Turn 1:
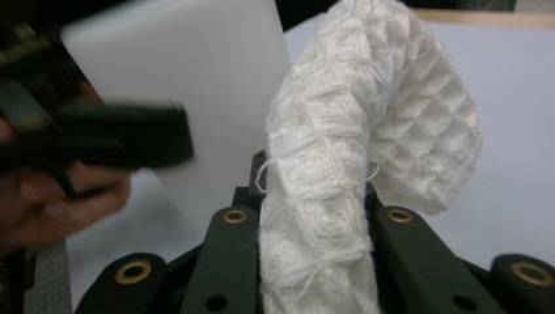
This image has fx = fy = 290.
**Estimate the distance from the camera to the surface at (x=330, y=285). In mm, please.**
56

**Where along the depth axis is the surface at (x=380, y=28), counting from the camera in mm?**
83

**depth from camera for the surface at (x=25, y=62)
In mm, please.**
132

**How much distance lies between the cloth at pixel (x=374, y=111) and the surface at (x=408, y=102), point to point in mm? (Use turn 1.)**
34

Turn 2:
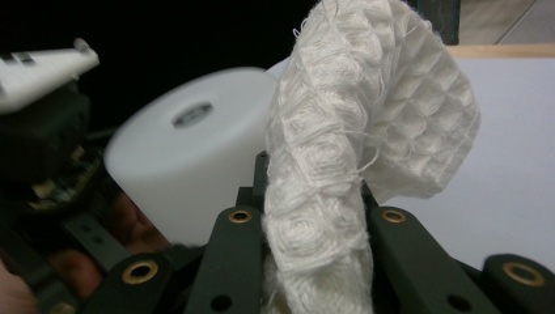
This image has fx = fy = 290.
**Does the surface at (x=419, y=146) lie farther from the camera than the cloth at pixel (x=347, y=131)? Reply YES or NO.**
YES

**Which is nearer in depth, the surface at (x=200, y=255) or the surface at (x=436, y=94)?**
surface at (x=200, y=255)

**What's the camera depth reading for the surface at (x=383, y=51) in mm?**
80

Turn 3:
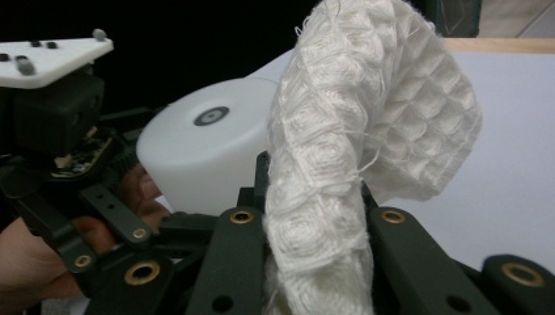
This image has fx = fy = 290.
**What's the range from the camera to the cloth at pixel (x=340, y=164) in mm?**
66

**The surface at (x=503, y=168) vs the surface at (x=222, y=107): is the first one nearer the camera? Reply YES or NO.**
NO

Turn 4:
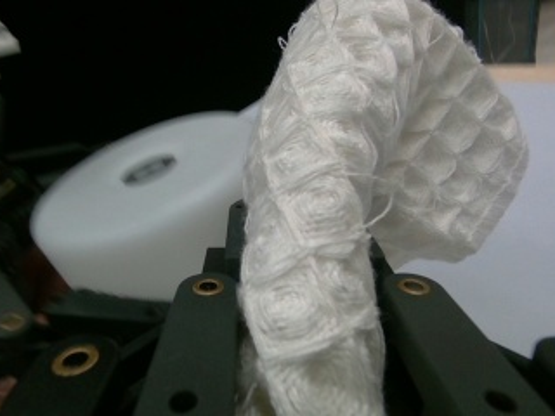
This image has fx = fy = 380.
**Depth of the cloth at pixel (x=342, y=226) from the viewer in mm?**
66

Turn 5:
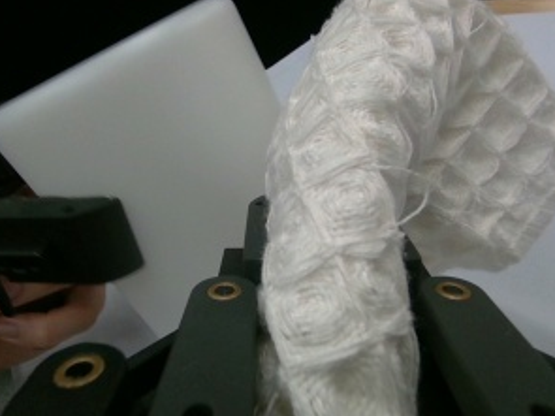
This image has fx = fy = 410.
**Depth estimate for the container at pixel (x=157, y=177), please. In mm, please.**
134

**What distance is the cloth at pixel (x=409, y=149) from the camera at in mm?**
76

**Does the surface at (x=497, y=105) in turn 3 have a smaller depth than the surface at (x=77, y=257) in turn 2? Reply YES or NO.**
NO

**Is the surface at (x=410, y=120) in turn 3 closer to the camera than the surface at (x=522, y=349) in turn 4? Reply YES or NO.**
YES

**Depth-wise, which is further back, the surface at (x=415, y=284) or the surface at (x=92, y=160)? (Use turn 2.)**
surface at (x=92, y=160)

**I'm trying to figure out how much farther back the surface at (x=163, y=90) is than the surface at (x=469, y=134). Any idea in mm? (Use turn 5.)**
27

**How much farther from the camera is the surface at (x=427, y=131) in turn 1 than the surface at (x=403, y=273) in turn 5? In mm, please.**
44

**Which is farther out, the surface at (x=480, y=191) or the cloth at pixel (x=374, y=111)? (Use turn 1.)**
surface at (x=480, y=191)

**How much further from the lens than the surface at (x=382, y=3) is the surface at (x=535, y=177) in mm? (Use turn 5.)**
25

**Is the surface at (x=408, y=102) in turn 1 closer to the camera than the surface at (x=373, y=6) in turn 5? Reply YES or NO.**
NO

